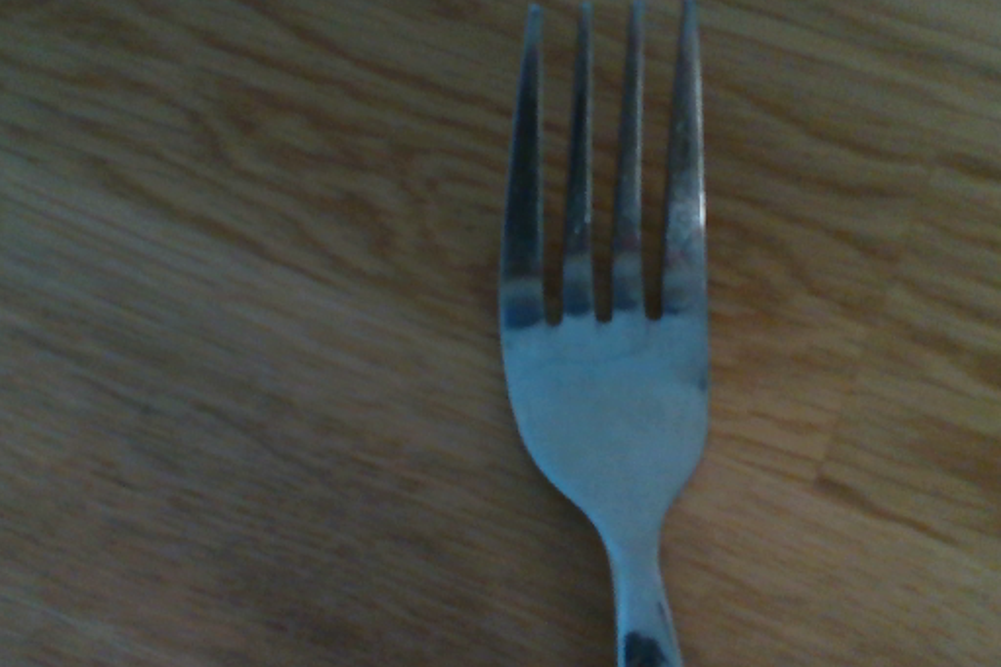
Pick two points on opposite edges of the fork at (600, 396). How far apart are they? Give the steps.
Real size ≈ 2.6 cm
Endpoints: (509, 396), (706, 396)
Apparent size = 706 - 509 = 197 px
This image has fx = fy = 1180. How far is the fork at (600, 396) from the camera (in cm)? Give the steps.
Depth = focal length * real size / apparent size = 1180 * 2.6 / 197 = 15.6 cm
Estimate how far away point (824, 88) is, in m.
0.167
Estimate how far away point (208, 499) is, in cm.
15.9
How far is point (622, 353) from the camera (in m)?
0.158
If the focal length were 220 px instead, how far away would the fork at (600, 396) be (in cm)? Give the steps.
Depth = focal length * real size / apparent size = 220 * 2.6 / 197 = 2.9 cm
